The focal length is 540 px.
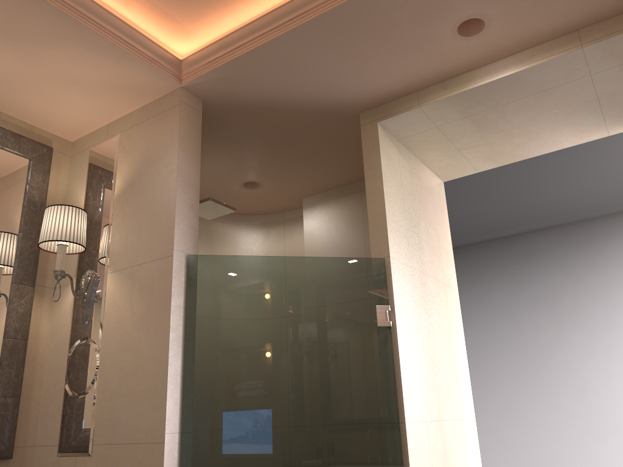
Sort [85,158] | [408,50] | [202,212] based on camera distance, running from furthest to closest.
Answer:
[202,212], [85,158], [408,50]

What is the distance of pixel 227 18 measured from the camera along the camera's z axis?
2059 millimetres

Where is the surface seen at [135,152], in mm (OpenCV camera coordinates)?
(-740, -339, 2268)

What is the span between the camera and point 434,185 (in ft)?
9.41

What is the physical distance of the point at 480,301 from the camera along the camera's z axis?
4.69 meters

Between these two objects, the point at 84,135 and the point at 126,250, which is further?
the point at 84,135

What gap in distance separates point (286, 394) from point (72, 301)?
134 inches

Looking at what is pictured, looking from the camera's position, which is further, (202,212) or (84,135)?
(202,212)

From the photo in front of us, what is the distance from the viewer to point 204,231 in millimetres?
3379

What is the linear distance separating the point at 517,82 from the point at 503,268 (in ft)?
9.18

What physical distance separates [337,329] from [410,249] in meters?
3.35

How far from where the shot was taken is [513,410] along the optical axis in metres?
4.32

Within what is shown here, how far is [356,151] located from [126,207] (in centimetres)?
119

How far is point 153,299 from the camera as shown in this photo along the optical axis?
77.4 inches

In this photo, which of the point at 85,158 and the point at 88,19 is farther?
the point at 85,158

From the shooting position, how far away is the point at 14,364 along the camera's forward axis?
210 cm

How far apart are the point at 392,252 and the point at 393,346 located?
0.38 metres

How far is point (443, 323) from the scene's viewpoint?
2.52 m

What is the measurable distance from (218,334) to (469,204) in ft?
9.15

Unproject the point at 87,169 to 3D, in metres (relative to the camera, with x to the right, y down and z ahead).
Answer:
(-1.01, -0.29, 2.44)

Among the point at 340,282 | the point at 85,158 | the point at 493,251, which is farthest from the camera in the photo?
the point at 340,282

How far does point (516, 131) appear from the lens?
98.6 inches

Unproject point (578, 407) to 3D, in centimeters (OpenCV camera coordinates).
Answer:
(201, 132, 407)
